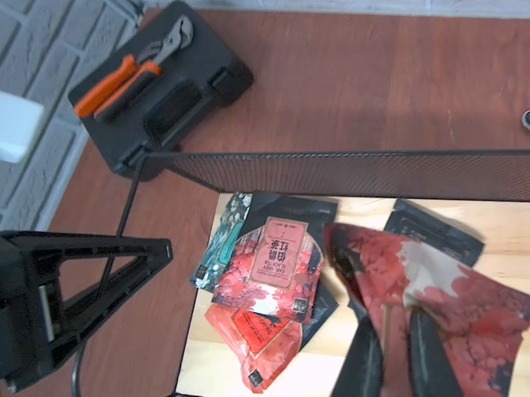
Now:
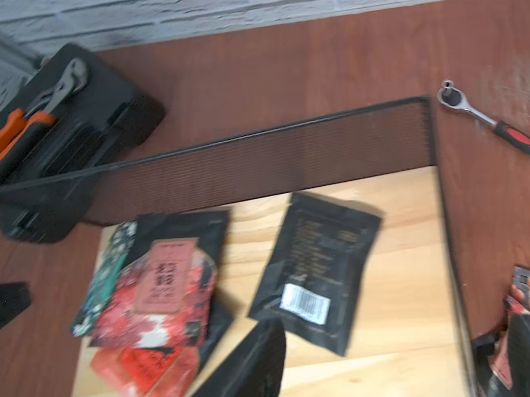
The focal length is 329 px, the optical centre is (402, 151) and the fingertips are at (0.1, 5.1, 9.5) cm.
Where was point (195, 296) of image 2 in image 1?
[304, 276]
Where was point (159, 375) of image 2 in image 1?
[267, 340]
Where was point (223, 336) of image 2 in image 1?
[327, 319]
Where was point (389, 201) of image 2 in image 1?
[492, 228]
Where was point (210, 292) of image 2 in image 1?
[318, 276]
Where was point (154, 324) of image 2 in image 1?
[266, 294]
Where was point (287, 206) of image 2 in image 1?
[392, 211]
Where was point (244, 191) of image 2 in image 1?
[352, 189]
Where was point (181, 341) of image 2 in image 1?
[290, 314]
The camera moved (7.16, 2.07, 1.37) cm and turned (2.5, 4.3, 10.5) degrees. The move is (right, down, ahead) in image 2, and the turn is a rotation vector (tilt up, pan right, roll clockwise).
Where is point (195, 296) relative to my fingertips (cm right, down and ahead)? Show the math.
Same point in image 1: (304, 276)
Lens distortion: small
Corrected for the turn = (304, 276) rotated by (-2.5, -4.3, -10.5) degrees = (302, 315)
Parallax in x = 302 - 195 = 107 px
Pixels from centre = 302 - 402 = -100 px
Depth = (focal length * move right - pixels from centre * move ahead) / parallax = (329 * 7.16 - (-100) * 1.37) / 107 = (2355.64 - (-137)) / 107 = 2492.64 / 107 = 23.3 cm
Right of the camera ≈ -14.6 cm
Down from the camera ≈ 9.6 cm
Offset = (right, down, depth) - fingertips = (-14.6, 9.6, 23.3) - (0.1, 5.1, 9.5) = (-14.7, 4.5, 13.8) cm
Between the fingers? no
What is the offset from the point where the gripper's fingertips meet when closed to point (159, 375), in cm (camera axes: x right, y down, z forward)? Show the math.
Same point in image 1: (267, 340)
Lens distortion: small
Corrected for the turn = (267, 340) rotated by (-2.5, -4.3, -10.5) degrees = (274, 391)
Parallax in x = 274 - 159 = 115 px
Pixels from centre = 274 - 402 = -128 px
Depth = (focal length * move right - pixels from centre * move ahead) / parallax = (329 * 7.16 - (-128) * 1.37) / 115 = (2355.64 - (-175.36)) / 115 = 2531 / 115 = 22.0 cm
Right of the camera ≈ -16.2 cm
Down from the camera ≈ 14.0 cm
Offset = (right, down, depth) - fingertips = (-16.2, 14.0, 22.0) - (0.1, 5.1, 9.5) = (-16.3, 8.9, 12.5) cm
Between the fingers? no
